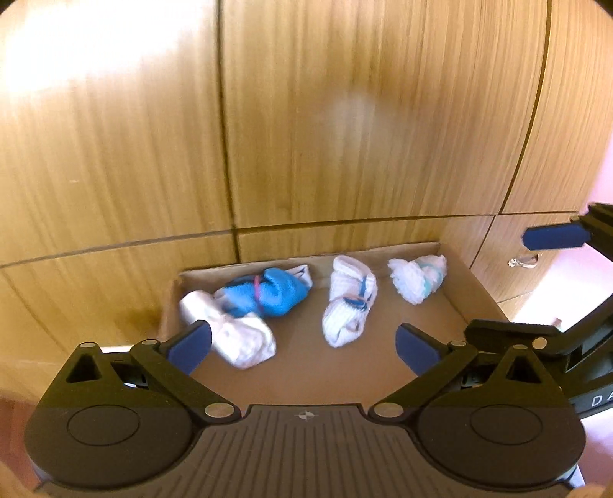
Operator: In this picture, how far from the camera is the cardboard box at pixel <471, 290>? Report lengths in metres.
Robot: 0.247 metres
Operator: The surface at <189, 278> vs the surface at <356, 77>: how much deeper into the scene is the first? Report lengths in metres.
Robot: 0.063 metres
Operator: Which is nearest the camera out of the surface at <143, 459> and the surface at <288, 129>?
Robot: the surface at <143, 459>
Operator: Please determine how far apart the surface at <332, 173> and the cardboard box at pixel <471, 290> are. Report lengths in metres.
Robot: 0.176 metres
Operator: i need the depth for the surface at <332, 173>
Report lengths in metres.
Robot: 0.233 metres
Operator: Is the surface at <338, 177> more distant from the camera than 0.1 metres? Yes or no?
Robot: yes
